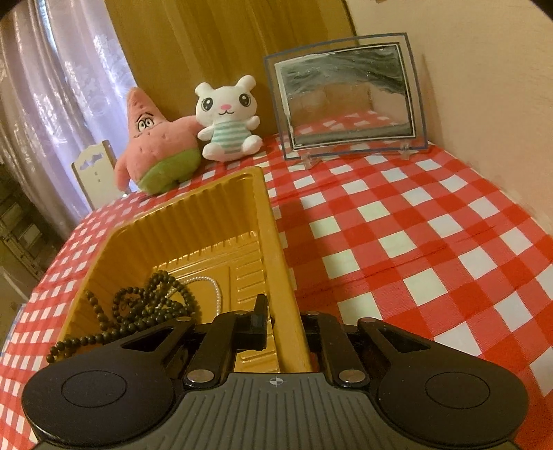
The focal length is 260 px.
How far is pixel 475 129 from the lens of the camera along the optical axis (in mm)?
222

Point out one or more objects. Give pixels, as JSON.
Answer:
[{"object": "thin pearl chain", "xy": [218, 293]}, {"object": "gold tray", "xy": [277, 242]}]

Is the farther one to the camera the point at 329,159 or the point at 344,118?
the point at 329,159

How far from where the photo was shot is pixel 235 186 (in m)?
0.258

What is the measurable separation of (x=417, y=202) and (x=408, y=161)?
93 millimetres

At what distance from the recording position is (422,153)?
11.83 inches

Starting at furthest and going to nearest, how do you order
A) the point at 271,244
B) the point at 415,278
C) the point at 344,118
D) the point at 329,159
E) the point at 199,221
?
the point at 329,159 > the point at 344,118 > the point at 199,221 > the point at 415,278 > the point at 271,244

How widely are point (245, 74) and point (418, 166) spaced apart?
39.4 cm

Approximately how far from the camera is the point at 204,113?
17.10 inches

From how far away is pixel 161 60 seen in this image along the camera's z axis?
16.32 inches

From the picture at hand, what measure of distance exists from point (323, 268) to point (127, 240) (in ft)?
0.717

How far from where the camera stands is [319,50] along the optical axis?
0.284m

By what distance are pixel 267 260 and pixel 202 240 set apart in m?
0.163

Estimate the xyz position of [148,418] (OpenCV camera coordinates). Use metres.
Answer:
(-0.026, 0.037, 0.038)

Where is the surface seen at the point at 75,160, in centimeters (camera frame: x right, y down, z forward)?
(-129.3, -50.0, 121.3)

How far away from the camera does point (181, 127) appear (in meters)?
0.452

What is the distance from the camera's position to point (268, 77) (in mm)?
326

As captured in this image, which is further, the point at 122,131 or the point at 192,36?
the point at 122,131
